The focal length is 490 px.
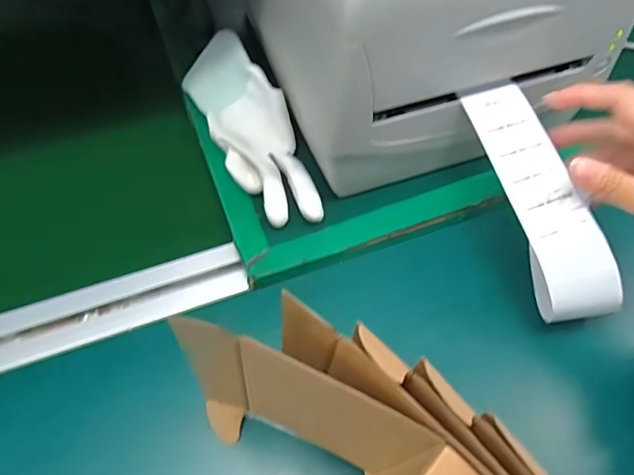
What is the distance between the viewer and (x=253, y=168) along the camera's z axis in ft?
1.133

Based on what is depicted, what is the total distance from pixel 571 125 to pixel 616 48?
0.204 feet

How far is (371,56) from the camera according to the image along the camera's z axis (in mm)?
259

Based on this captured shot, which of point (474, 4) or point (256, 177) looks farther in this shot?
point (256, 177)

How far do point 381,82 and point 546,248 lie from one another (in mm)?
137

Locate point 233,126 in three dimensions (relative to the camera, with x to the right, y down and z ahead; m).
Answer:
(-0.064, -0.085, 0.374)

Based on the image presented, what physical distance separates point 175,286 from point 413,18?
0.239 m

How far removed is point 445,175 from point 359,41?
14.0 centimetres

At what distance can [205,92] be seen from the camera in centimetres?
38.6

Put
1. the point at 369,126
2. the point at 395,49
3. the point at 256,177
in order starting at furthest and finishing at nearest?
1. the point at 256,177
2. the point at 369,126
3. the point at 395,49

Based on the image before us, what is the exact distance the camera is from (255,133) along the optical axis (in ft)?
1.225

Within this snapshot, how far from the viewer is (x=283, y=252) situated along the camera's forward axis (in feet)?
1.098

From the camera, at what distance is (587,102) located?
0.282 m

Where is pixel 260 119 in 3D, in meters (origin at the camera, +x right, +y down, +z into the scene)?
(-0.044, -0.091, 0.377)

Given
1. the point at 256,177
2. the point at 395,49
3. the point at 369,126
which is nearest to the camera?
the point at 395,49

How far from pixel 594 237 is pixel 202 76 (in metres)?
0.302

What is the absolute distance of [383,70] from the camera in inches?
10.64

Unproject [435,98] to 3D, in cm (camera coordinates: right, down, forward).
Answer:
(7.5, -8.8, 31.1)

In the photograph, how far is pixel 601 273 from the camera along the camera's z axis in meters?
0.290

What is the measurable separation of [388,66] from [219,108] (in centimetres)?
15.7

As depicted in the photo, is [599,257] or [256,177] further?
[256,177]

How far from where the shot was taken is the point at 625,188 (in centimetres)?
26.6

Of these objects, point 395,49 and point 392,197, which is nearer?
point 395,49
